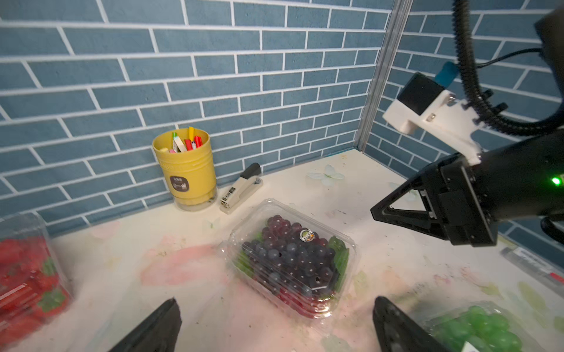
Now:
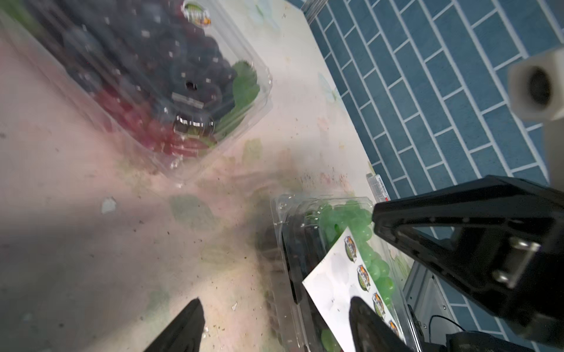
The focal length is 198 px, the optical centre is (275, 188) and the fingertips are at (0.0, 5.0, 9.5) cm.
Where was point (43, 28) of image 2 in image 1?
[262, 278]
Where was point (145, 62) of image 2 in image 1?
[295, 272]
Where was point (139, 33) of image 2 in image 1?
[290, 260]
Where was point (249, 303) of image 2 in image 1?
out of view
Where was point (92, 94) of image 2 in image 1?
[276, 295]
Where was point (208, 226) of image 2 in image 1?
out of view
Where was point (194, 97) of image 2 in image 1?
[321, 283]
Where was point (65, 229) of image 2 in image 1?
out of view
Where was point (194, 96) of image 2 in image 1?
[320, 282]
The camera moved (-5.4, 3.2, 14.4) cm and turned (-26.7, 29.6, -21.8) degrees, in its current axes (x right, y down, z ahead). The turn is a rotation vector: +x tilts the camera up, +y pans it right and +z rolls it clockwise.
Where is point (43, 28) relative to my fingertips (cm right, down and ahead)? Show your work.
Same point in image 1: (262, 278)
Lens distortion: small, but non-square pixels can throw off triangulation
Estimated depth: about 10.8 cm
Right of the camera: about -12.6 cm
Down from the camera: about -8.2 cm
Offset = (right, down, depth) - fingertips = (-12.6, -8.2, 10.8) - (0.0, 5.0, 9.5) = (-12.6, -13.2, 1.3) cm
Would the fingertips close on that exact spot? no
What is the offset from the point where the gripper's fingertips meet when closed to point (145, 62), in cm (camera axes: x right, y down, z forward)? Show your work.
Same point in image 1: (295, 272)
Lens distortion: small, but non-square pixels can throw off triangulation
Estimated depth: about 12.8 cm
Right of the camera: about -8.4 cm
Down from the camera: about -7.7 cm
Offset = (right, down, depth) - fingertips = (-8.4, -7.7, 12.8) - (0.0, 5.0, 9.5) = (-8.4, -12.7, 3.3) cm
Would the fingertips close on that exact spot? no
